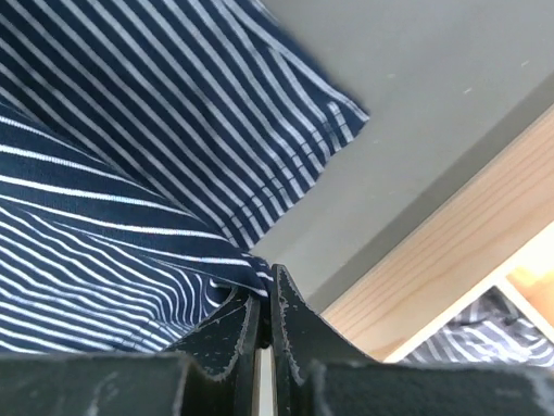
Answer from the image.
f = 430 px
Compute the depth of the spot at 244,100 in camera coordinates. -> 0.165 m.
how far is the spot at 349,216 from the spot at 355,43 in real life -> Close to 0.080 m.
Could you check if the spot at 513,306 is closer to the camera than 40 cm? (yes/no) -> yes
